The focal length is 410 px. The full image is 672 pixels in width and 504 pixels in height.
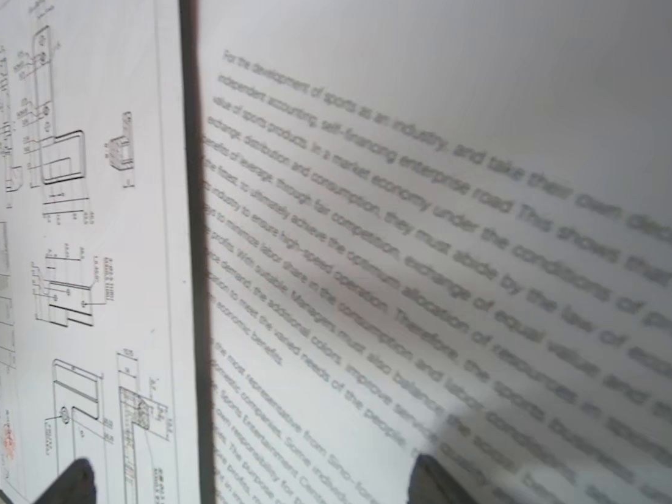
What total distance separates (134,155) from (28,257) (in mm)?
115

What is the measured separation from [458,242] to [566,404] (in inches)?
1.38

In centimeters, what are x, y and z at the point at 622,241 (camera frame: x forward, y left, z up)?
(8.4, -4.9, 0.2)

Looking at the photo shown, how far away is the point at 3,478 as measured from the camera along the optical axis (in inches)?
9.47

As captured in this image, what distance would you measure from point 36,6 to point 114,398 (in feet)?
0.605

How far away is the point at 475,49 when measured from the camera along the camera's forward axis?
0.303ft

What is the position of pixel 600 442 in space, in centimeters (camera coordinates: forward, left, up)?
(8.8, -4.7, -3.3)

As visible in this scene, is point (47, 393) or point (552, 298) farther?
point (47, 393)

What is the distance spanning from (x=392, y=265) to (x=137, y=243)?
0.334ft

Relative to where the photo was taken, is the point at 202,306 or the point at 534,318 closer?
the point at 534,318

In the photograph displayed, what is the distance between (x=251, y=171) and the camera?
4.85 inches

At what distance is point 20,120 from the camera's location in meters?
0.195

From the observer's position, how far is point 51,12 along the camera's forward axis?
0.558 ft

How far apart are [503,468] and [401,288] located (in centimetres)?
4.0

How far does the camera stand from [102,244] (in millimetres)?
162

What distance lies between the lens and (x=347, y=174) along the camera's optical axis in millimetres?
108

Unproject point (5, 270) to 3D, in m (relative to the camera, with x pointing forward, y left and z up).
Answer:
(0.216, 0.201, -0.011)

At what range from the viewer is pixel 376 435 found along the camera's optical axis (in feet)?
0.360

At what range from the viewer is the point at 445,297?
9.9cm

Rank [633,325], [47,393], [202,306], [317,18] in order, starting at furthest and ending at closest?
[47,393] → [202,306] → [317,18] → [633,325]

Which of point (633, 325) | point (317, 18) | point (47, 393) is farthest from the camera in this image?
point (47, 393)

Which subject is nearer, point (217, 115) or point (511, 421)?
point (511, 421)
